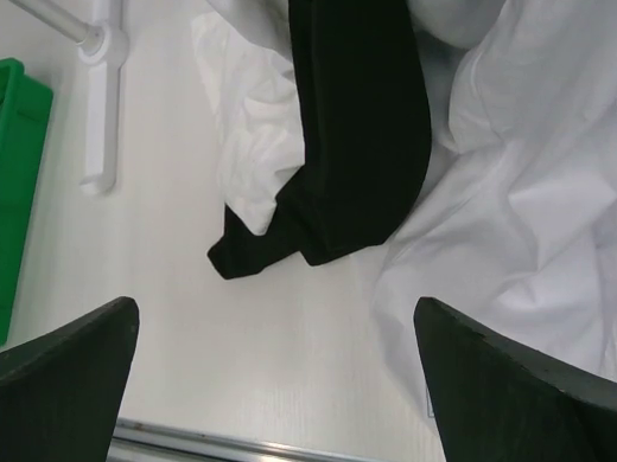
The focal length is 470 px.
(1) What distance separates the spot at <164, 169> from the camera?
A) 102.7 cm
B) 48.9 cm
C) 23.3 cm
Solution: B
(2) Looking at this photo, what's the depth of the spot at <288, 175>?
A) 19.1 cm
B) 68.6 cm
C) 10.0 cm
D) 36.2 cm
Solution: D
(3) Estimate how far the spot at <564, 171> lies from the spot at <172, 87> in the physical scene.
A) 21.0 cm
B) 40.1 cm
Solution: B
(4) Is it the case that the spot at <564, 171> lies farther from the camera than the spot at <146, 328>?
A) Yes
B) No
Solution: B
